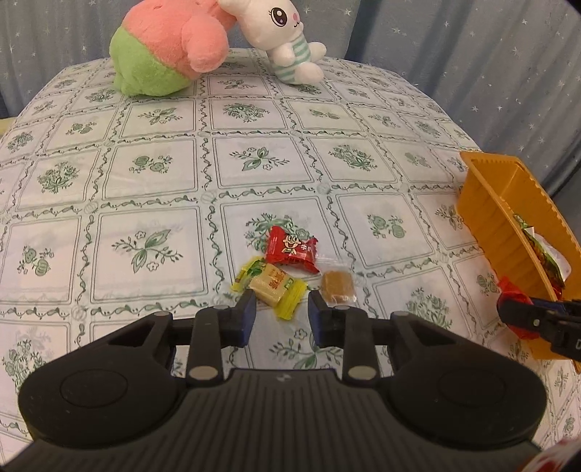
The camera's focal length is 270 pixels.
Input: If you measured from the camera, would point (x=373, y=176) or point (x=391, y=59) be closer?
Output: point (x=373, y=176)
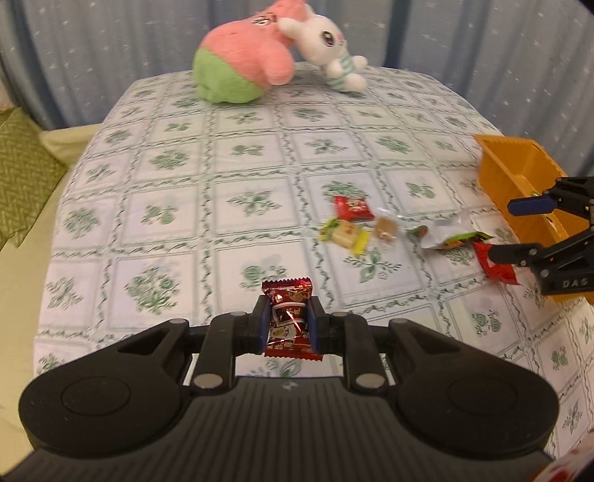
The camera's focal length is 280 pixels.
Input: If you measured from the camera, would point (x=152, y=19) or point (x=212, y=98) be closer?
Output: point (x=212, y=98)
